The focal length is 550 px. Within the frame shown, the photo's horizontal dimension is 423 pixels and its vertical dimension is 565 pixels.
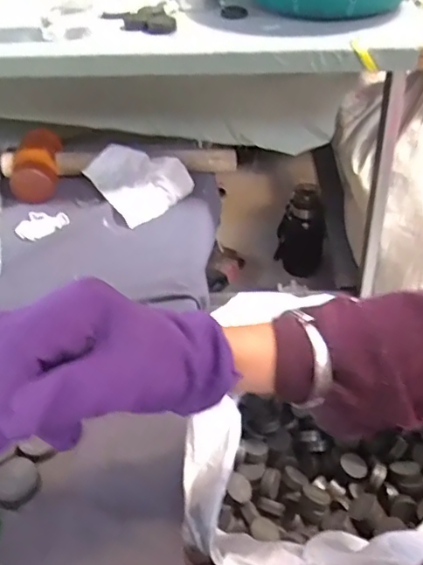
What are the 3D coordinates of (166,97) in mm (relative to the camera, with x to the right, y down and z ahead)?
(-59, -244, 725)

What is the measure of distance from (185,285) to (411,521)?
34.9cm

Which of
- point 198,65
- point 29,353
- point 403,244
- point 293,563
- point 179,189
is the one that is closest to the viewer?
point 29,353

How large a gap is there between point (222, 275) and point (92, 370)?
104.2 cm

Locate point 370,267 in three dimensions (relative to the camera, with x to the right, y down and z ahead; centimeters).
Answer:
(27.6, -2.7, 94.5)

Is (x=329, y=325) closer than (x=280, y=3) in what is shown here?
Yes

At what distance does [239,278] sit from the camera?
130.8 centimetres

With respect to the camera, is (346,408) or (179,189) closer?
(346,408)

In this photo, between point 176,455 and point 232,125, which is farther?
point 232,125

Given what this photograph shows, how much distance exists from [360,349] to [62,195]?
0.518 meters

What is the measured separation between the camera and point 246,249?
1.400 meters

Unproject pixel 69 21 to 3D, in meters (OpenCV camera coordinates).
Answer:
(-0.165, -0.304, 0.644)

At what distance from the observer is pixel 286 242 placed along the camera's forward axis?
1318 millimetres

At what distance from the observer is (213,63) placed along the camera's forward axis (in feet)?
1.916

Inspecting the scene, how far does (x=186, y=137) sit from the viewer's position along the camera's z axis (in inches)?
31.46

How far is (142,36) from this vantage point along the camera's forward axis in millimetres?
626

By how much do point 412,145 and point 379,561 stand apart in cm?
68.2

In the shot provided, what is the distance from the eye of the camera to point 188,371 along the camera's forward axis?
11.23 inches

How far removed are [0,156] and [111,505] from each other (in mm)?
508

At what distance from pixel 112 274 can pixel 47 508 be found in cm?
25.1

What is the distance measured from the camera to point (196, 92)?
71.7 cm

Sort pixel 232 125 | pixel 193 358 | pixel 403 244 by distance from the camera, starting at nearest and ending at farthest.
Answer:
pixel 193 358 < pixel 232 125 < pixel 403 244

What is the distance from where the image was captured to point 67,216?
2.194 feet
